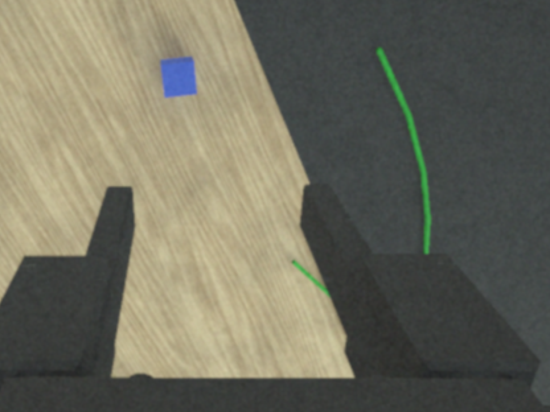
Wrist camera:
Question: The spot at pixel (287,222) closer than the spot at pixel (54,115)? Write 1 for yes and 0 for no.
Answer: 0

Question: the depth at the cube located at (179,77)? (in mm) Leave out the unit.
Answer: 337

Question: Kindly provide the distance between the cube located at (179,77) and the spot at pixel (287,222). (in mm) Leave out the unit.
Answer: 167

